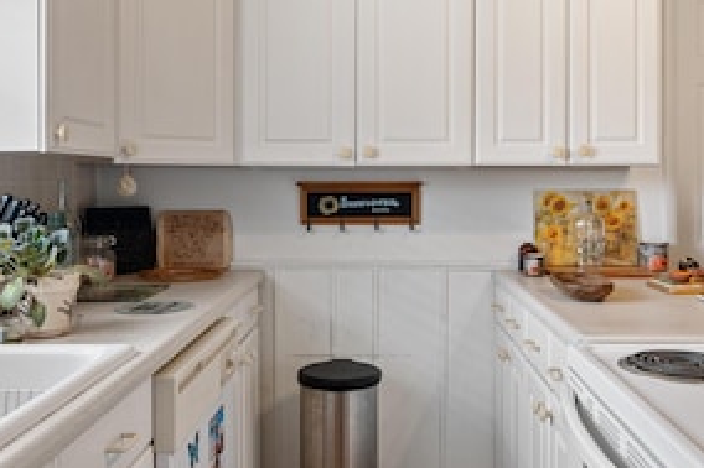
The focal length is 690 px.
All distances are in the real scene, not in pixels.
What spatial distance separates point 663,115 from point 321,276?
1517 mm

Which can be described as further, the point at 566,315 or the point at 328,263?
the point at 328,263

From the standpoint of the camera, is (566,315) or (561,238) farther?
(561,238)

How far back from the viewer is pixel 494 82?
2444mm

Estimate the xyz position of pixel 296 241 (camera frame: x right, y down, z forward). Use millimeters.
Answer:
(-219, 27, 2776)

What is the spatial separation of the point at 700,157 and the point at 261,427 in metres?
2.08

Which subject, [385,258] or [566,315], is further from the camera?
[385,258]

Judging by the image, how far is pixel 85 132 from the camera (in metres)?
1.95

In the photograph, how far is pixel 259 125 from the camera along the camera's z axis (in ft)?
8.16

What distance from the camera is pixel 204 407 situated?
1.76 m

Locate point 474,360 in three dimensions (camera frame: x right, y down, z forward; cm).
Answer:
(49, 50, 273)

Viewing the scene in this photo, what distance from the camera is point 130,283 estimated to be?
2.44 m

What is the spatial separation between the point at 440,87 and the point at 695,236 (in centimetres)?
125

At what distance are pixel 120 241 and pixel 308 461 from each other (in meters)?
1.08

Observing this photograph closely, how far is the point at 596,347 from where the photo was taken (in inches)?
59.8

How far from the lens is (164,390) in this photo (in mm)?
1510

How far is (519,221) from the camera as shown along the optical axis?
2742 mm

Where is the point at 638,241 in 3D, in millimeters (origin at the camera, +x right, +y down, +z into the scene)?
(1146, 28, 2717)

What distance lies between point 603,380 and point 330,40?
5.33ft

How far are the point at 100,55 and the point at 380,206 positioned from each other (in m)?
1.19

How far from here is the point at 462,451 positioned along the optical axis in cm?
274

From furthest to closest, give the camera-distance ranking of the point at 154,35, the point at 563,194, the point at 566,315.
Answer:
1. the point at 563,194
2. the point at 154,35
3. the point at 566,315

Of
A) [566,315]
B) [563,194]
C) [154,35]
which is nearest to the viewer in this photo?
[566,315]
